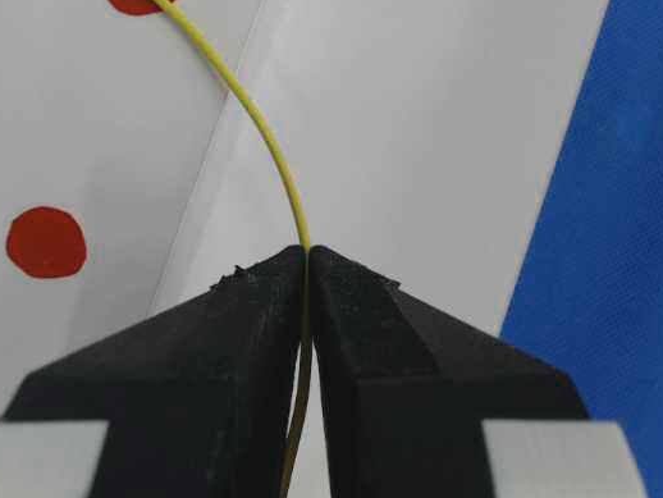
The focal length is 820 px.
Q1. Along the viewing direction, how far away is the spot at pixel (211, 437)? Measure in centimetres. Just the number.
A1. 6.8

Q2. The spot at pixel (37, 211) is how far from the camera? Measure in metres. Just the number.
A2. 0.171

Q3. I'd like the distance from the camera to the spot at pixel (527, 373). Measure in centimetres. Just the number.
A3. 7.8

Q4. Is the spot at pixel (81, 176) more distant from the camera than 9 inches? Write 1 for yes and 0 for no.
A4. 0

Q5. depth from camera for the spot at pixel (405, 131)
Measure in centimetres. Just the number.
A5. 20.7

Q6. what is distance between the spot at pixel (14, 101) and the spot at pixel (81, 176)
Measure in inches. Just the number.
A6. 0.8

